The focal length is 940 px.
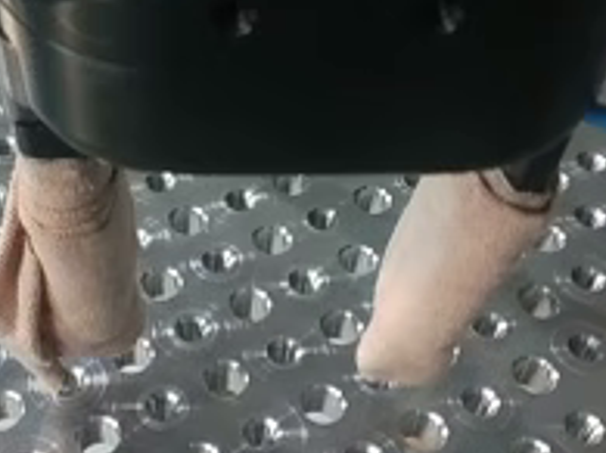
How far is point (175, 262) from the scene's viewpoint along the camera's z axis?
210mm

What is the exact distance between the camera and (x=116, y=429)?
180mm

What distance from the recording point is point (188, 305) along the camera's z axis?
0.202 m

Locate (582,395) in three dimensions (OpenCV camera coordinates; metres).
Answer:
(0.057, 0.035, 0.198)

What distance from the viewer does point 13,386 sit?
0.601ft

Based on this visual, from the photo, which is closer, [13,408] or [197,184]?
[13,408]

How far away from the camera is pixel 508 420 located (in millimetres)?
192

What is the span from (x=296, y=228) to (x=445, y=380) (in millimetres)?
50

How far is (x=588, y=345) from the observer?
20.7cm

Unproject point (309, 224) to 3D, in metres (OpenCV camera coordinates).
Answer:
(0.001, 0.000, 0.222)

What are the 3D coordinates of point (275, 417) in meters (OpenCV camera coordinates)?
(-0.005, 0.038, 0.186)

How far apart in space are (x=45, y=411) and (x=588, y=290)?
122 millimetres

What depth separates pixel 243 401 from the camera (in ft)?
0.615

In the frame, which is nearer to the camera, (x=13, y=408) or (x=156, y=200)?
(x=13, y=408)

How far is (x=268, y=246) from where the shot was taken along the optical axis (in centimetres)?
21.7

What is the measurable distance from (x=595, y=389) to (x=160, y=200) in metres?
0.104

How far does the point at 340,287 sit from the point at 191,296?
3.3cm

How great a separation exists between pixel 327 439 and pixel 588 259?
80 mm

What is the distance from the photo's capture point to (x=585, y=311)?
0.213m
